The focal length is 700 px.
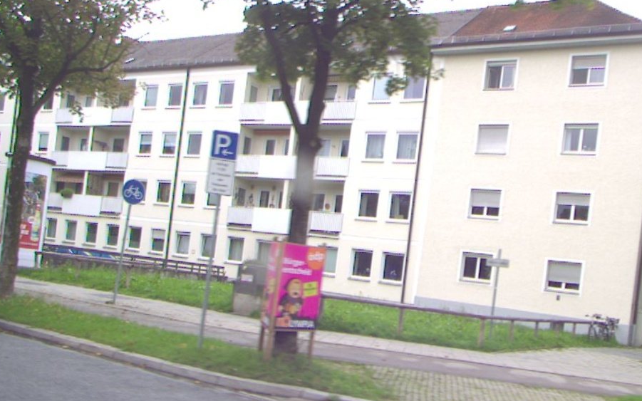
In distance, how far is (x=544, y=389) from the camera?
37.7 ft

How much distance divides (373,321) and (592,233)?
15203 mm

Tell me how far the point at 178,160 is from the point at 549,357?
32474 millimetres

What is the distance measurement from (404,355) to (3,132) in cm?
5103

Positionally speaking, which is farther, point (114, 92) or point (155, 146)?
point (155, 146)

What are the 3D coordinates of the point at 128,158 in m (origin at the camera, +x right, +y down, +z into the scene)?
(-12.23, -2.43, 48.19)

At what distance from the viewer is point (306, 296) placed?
1038 centimetres

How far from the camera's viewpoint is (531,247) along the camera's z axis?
3042cm

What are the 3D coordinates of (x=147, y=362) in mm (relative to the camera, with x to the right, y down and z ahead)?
(-2511, 2297, 10489)

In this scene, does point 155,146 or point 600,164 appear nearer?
point 600,164

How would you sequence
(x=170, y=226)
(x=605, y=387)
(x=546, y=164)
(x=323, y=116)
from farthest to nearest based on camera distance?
(x=170, y=226), (x=546, y=164), (x=605, y=387), (x=323, y=116)

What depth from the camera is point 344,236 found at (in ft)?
121

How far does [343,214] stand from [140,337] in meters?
25.3

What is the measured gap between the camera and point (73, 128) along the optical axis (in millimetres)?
53895

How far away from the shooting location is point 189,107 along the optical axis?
45.4 meters

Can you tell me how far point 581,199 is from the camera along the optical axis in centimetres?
2955

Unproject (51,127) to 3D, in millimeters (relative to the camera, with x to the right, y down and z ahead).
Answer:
(-18782, -4772, 53866)

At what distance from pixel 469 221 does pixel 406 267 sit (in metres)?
3.90

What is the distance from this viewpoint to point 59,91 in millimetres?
15301

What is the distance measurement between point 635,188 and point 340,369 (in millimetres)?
21556

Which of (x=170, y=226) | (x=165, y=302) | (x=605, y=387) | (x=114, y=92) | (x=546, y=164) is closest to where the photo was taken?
(x=605, y=387)

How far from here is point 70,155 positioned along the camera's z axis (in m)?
51.9

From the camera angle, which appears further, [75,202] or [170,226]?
[75,202]
